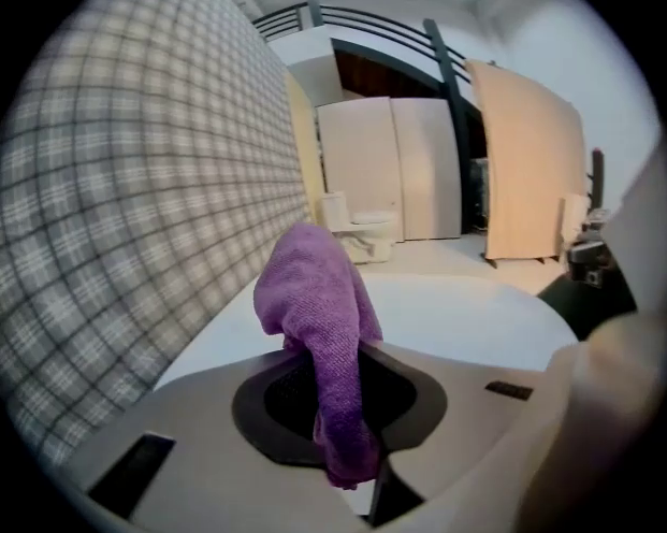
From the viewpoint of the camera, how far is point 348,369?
0.078 meters

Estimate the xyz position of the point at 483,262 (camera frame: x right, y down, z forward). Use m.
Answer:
(1.382, -0.024, 1.176)

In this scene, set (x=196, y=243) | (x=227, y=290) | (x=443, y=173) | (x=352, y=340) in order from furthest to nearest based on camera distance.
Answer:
(x=443, y=173) > (x=227, y=290) > (x=196, y=243) > (x=352, y=340)

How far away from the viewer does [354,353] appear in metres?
0.082

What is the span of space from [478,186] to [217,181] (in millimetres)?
2655

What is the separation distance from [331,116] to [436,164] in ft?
4.503

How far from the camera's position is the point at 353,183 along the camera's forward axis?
1.741 m

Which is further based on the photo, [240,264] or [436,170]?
[436,170]

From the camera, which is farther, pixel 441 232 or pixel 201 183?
pixel 441 232

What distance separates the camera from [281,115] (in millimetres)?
771

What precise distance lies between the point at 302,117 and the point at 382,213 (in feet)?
3.739

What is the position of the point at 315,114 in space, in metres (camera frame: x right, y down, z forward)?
(-0.222, -1.812, 1.490)

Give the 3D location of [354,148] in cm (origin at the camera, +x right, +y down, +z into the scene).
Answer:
(24.6, -135.4, 160.6)

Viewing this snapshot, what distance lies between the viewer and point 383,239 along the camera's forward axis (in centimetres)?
140.5

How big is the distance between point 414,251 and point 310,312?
1.739 metres

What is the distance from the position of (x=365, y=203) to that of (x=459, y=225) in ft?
3.971

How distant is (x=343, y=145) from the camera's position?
1611mm

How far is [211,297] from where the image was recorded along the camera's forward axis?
359mm

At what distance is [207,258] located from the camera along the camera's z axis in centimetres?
36.0

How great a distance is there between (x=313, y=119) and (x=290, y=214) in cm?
143.2

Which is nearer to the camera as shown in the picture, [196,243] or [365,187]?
[196,243]

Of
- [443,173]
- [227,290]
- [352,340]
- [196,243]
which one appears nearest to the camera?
[352,340]

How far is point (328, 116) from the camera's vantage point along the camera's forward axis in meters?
1.509
